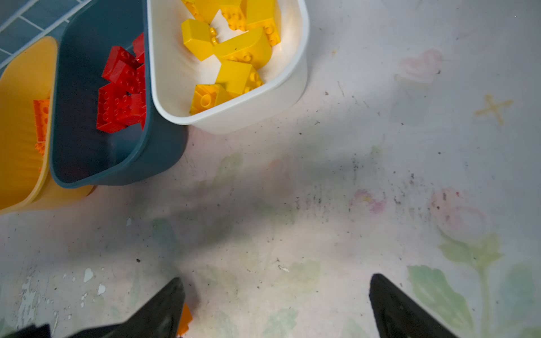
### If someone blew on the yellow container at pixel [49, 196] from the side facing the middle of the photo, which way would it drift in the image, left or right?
left

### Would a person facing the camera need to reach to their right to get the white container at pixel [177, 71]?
yes

